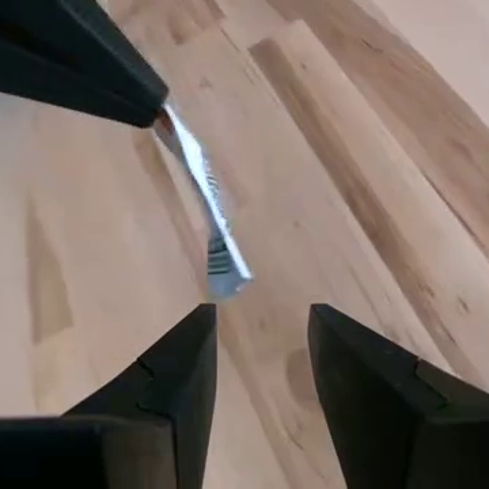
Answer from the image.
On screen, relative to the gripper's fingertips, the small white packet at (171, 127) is higher.
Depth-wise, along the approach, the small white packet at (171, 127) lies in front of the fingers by 0.5 centimetres.
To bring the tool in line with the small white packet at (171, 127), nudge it left.
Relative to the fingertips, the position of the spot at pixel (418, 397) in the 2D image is lower.
